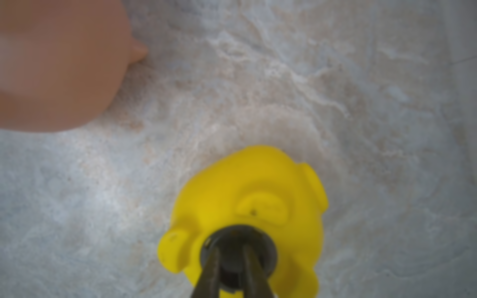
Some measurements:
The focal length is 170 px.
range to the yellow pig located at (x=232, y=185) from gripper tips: 35 mm.
